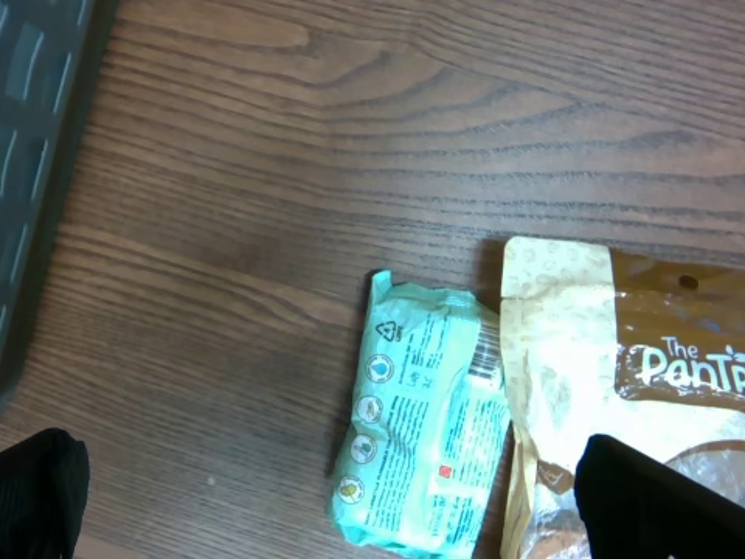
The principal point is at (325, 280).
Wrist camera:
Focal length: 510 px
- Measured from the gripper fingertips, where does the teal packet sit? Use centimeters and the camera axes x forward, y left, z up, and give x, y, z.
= (13.1, -4.4, -4.3)
